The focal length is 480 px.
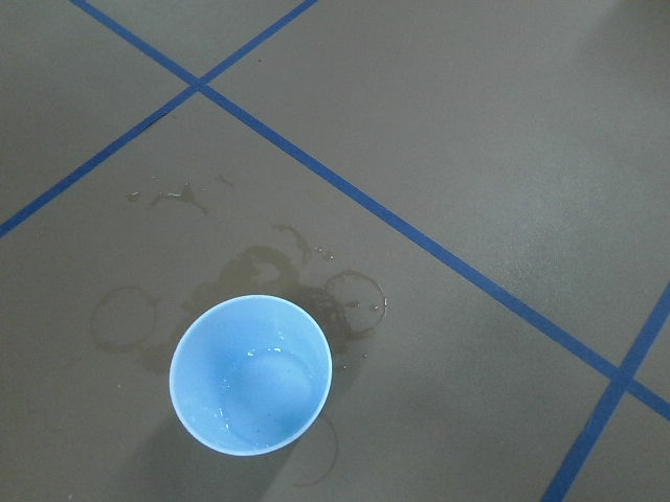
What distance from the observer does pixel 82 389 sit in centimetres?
30.6

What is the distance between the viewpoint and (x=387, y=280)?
339 mm

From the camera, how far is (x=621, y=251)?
34.9 centimetres

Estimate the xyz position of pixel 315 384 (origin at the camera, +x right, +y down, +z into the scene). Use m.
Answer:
(-0.012, 0.080, 0.286)

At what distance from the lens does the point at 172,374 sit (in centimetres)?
22.9

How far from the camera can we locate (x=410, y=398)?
0.993ft

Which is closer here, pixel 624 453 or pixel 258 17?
pixel 624 453

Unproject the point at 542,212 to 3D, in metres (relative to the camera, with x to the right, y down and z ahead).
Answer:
(0.156, -0.027, 0.363)

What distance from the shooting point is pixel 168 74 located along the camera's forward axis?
0.428 metres

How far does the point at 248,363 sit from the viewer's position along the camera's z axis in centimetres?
30.2

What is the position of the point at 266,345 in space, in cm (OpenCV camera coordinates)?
(-4.3, 6.0, 30.0)

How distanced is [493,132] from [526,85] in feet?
0.208

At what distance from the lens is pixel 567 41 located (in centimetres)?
44.7

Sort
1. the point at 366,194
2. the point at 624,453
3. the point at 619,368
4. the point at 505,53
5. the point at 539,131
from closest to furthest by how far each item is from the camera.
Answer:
the point at 624,453, the point at 619,368, the point at 366,194, the point at 539,131, the point at 505,53

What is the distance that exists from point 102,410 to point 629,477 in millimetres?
321

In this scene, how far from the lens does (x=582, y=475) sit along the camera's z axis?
0.929 feet

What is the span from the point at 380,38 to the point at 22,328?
0.377 m

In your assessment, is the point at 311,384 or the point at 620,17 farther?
the point at 620,17

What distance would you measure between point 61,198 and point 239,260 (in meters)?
0.151

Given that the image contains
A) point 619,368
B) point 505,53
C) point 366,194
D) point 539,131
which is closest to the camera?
point 619,368

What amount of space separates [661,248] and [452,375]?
7.30 inches

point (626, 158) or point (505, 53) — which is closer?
point (626, 158)

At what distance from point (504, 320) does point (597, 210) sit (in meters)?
0.121
